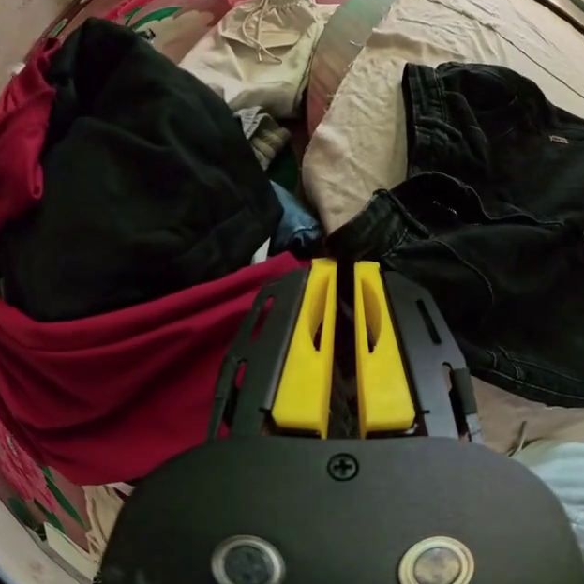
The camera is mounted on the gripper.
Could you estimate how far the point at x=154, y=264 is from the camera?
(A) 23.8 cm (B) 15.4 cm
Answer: B
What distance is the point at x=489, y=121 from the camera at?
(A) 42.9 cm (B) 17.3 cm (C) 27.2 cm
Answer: C
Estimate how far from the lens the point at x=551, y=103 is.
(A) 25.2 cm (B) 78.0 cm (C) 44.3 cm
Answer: A
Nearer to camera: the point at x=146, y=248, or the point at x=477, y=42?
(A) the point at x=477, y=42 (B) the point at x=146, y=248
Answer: B
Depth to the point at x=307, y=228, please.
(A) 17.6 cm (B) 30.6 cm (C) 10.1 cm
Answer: B
